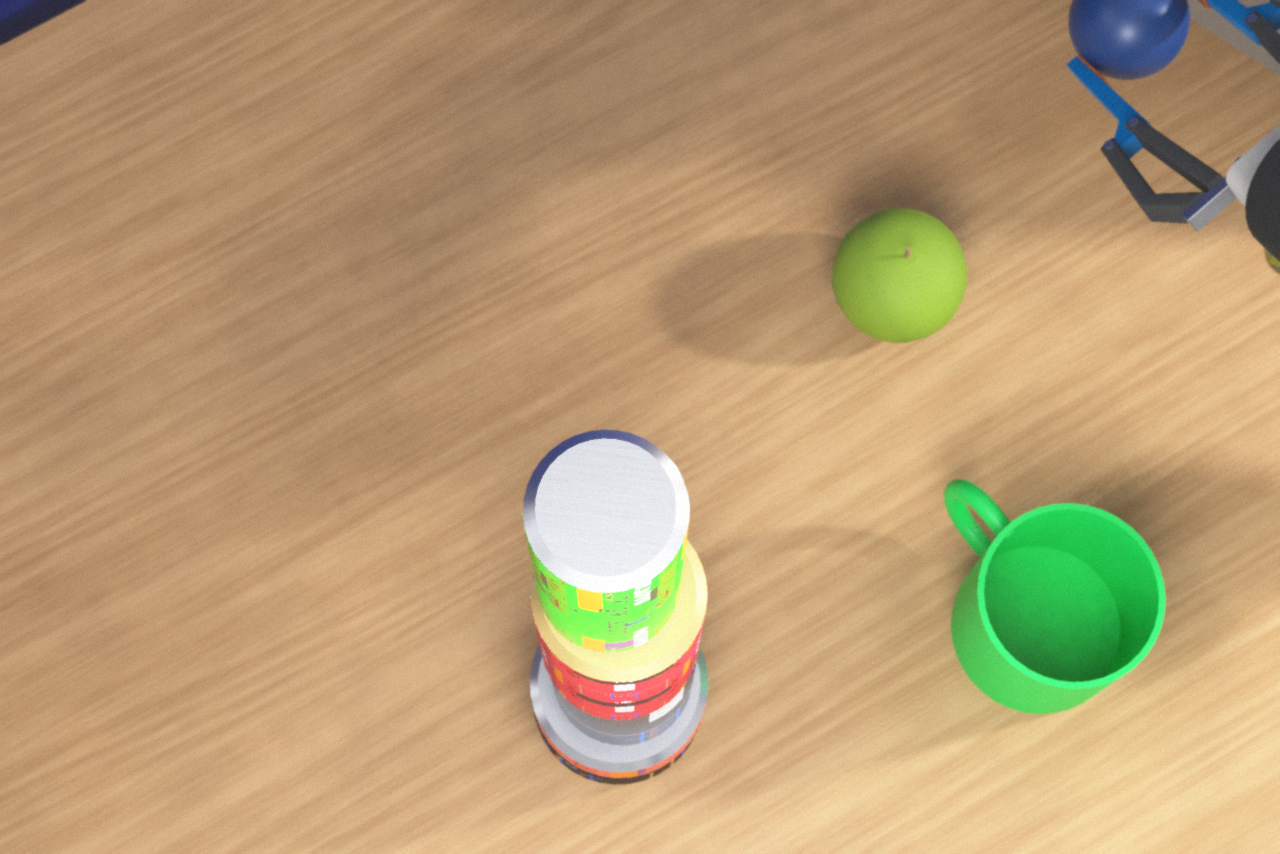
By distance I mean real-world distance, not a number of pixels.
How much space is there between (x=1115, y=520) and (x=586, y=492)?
0.436 meters

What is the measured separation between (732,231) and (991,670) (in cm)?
27.4

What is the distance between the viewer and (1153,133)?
1052mm

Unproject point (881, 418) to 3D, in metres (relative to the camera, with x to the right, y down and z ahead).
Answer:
(0.125, -0.004, 1.211)

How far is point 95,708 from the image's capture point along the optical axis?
117.2 centimetres

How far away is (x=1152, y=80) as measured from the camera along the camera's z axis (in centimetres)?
125.9

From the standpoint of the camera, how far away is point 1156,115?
4.113ft

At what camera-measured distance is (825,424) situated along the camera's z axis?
3.971 ft

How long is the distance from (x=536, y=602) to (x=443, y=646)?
1.048 feet

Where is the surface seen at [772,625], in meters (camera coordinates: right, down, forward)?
(0.067, 0.101, 1.184)

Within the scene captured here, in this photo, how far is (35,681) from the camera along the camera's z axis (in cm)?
117.5

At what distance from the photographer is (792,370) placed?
1218mm

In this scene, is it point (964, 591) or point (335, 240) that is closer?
point (964, 591)

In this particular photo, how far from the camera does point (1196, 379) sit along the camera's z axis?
1.218 meters

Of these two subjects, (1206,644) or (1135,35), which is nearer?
(1135,35)

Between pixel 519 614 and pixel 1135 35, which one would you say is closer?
pixel 1135 35

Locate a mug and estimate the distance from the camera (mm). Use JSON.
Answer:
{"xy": [1051, 601], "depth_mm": 1184}

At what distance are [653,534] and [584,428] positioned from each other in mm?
473
